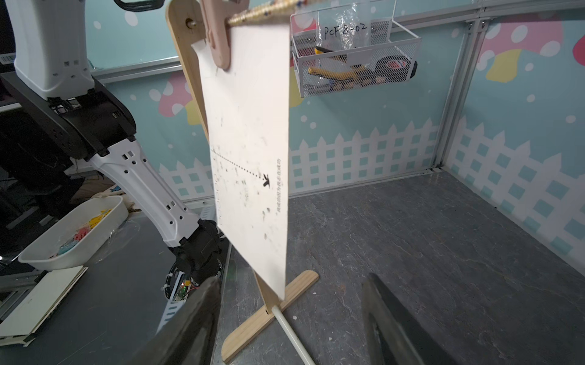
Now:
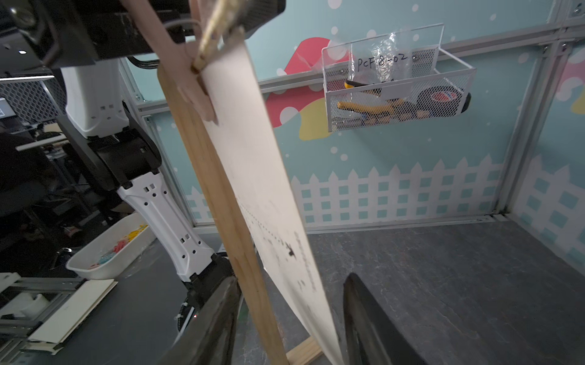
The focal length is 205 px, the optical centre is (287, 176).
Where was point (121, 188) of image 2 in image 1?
[96, 155]
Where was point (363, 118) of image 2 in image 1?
[331, 84]
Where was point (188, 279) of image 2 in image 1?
[178, 244]
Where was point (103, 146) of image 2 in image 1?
[67, 110]
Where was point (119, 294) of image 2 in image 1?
[92, 279]
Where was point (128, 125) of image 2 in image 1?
[93, 87]
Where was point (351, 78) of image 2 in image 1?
[319, 45]
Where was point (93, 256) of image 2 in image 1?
[51, 247]
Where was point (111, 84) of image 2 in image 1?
[76, 38]
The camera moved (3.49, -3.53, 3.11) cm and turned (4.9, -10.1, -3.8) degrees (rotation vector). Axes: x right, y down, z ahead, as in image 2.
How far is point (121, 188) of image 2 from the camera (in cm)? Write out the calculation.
In image 1: (96, 155)
Lens distortion: small
With the camera's turn undone = (96, 155) rotated by (-4.9, 10.1, 3.8) degrees = (156, 164)
Shift in x = 156 − 121 = 35 px
Pixels from centre = 156 − 287 = -131 px
Depth = (focal length × move right − pixels from centre × move ahead) ÷ shift = (205 × 3.49 − (-131) × 3.11) ÷ 35 = (715.45 − (-407.41)) ÷ 35 = 1122.86 ÷ 35 = 32.1 cm
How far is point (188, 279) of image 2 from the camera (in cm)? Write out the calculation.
In image 1: (178, 244)
Lens distortion: small, but non-square pixels can throw off triangulation
Depth by eye ≈ 37.7 cm
